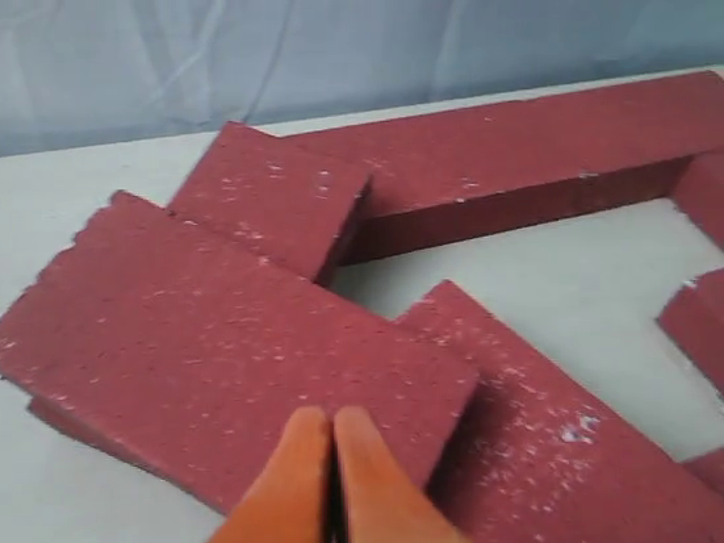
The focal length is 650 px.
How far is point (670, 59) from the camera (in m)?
0.79
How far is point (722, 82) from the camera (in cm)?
67.8
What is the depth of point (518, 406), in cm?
37.5
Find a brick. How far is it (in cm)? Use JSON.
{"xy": [157, 334], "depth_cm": 34.2}
